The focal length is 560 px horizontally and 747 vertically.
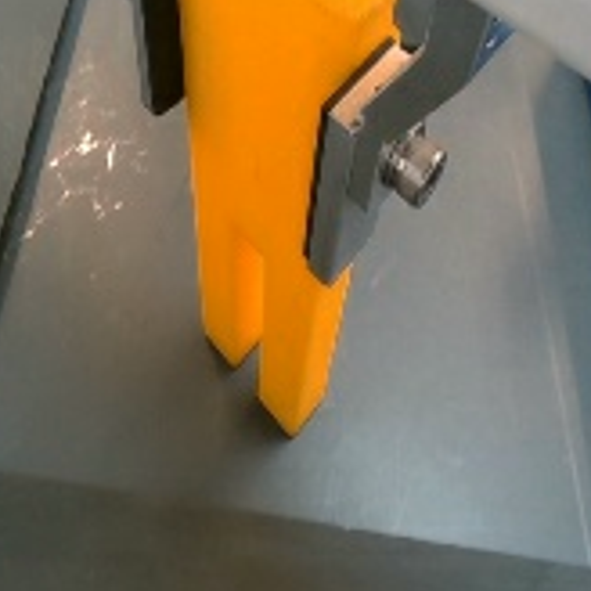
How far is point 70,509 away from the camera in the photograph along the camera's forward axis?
0.191 m

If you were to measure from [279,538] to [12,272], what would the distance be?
0.494 feet

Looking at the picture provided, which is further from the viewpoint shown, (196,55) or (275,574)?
(275,574)

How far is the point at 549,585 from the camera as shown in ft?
0.665

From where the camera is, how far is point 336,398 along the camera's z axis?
9.41 inches

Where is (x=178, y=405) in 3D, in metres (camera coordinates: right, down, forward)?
(-0.049, 0.034, 0.230)

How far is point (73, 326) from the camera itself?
238 mm

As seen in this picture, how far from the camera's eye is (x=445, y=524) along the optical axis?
0.224m

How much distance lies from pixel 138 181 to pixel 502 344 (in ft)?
0.584

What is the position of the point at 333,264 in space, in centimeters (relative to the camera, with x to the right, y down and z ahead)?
(0.9, -0.6, 14.0)

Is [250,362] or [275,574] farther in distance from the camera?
[250,362]

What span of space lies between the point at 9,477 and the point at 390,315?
16.7 cm

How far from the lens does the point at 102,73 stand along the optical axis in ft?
0.984

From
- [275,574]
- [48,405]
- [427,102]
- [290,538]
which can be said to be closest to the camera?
[427,102]

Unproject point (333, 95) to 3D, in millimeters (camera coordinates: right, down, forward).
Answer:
(8, -31, 117)

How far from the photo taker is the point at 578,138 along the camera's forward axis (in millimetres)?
314

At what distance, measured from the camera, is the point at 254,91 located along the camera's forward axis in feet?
0.449

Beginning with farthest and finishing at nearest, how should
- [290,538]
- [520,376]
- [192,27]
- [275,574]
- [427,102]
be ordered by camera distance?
[520,376], [290,538], [275,574], [192,27], [427,102]

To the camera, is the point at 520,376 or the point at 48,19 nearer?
the point at 520,376

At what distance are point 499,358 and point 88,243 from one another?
188mm

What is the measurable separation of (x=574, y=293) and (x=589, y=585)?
104 millimetres

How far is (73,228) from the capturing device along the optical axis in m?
0.258

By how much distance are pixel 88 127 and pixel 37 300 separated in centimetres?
8.1
